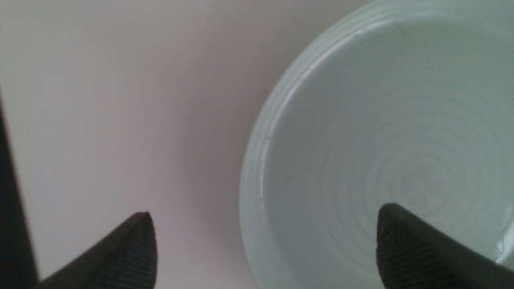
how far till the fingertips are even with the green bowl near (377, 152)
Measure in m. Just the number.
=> 0.070
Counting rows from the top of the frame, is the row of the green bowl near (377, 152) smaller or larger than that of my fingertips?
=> smaller
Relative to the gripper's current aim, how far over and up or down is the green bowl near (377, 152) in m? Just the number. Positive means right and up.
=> 0.057, 0.002
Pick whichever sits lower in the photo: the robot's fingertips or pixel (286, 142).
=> the robot's fingertips
